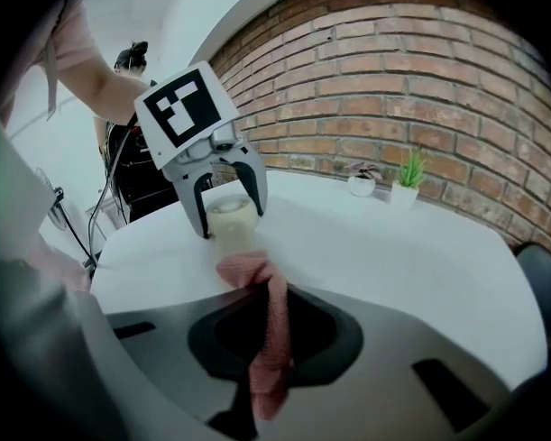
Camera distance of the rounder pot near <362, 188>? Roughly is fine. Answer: Around 26cm
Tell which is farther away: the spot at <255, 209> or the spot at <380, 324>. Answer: The spot at <255, 209>
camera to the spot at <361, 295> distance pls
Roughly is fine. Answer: Around 10cm
